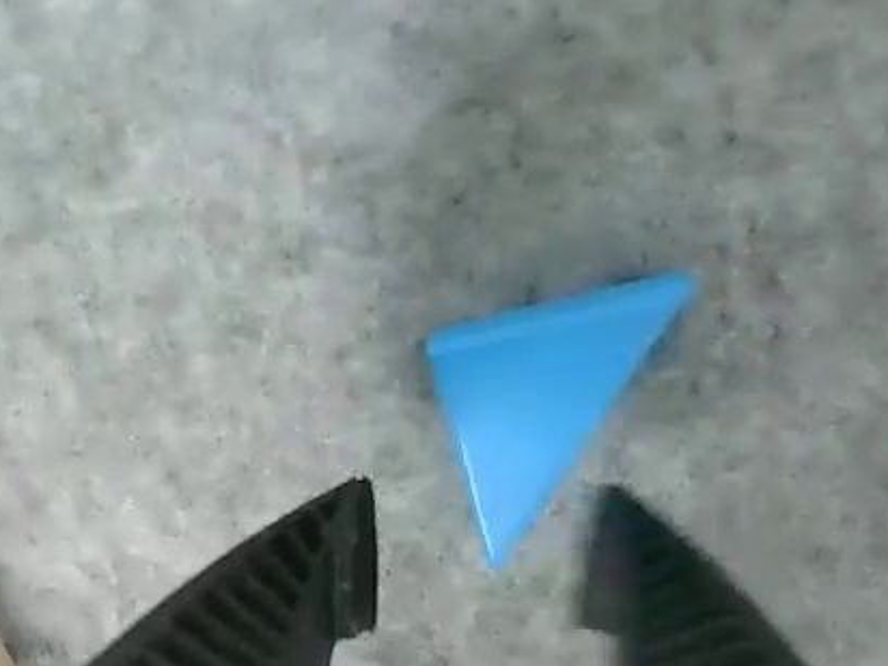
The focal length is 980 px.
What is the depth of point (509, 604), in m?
0.146
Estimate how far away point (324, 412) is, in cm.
13.6
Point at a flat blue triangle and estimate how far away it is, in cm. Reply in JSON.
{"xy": [544, 384], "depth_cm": 12.1}
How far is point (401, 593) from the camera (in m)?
0.146
